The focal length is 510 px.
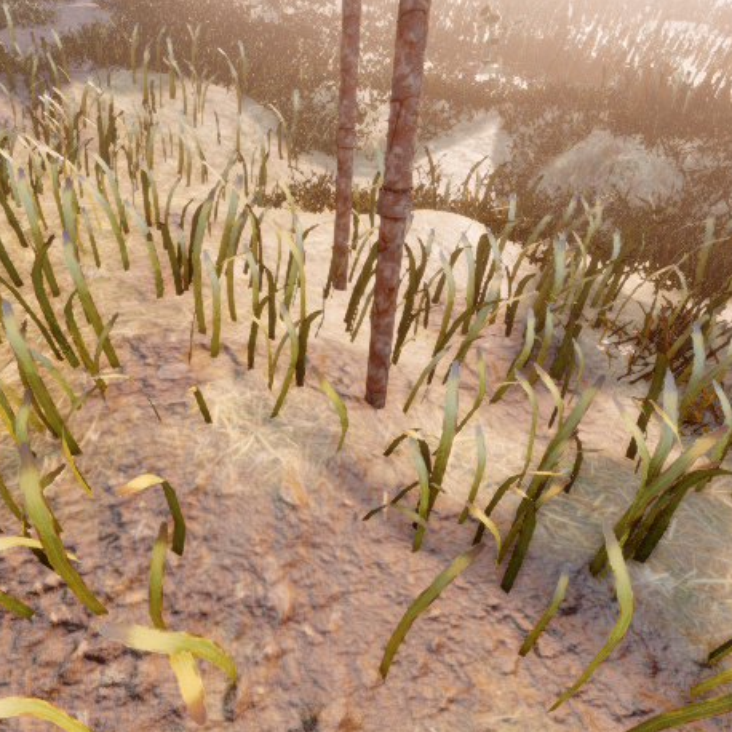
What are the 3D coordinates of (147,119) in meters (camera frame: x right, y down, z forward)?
(-4.07, -4.57, 9.41)

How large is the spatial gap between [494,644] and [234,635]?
1.31 m

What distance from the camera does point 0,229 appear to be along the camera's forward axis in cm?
531

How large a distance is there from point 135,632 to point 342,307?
13.0 feet

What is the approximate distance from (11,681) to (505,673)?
229 cm

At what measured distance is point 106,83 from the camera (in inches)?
419

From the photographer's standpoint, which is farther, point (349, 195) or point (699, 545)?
point (349, 195)

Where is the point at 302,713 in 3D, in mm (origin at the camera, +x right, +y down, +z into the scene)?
(-288, 1564, 2241)

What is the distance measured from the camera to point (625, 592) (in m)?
1.96

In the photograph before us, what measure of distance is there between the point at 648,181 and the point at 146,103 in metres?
9.56

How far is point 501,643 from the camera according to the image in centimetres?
260

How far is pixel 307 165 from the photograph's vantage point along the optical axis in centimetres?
1044

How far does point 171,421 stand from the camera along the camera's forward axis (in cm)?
317

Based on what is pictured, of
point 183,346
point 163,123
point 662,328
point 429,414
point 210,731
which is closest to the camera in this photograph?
point 210,731

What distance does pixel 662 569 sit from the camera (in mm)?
3147

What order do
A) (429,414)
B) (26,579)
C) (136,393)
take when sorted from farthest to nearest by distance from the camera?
(429,414)
(136,393)
(26,579)

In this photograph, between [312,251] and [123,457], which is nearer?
[123,457]

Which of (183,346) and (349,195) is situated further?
(349,195)

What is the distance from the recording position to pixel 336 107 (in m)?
11.8

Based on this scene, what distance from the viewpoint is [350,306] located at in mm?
4912

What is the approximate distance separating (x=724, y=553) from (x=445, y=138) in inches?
408

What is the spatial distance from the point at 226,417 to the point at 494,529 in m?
1.74

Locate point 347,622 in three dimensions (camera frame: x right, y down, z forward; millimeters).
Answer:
(-101, 1323, 2594)
